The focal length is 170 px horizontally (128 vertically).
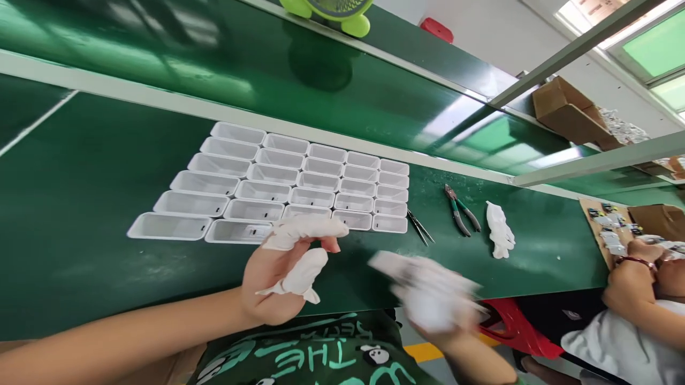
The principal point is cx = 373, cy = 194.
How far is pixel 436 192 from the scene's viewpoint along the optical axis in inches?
14.68

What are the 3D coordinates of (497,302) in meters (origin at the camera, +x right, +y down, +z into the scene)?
(0.583, 0.674, 0.786)

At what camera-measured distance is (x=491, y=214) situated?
15.52 inches

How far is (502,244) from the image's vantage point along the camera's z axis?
368 mm

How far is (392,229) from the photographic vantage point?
0.30 metres

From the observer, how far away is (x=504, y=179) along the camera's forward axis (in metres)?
0.49

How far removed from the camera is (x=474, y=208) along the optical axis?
400mm

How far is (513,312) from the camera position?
2.520ft

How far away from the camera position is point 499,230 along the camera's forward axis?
375 millimetres

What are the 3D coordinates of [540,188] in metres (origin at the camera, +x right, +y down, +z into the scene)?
(0.564, -0.029, 0.563)

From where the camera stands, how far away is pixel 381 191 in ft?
1.10
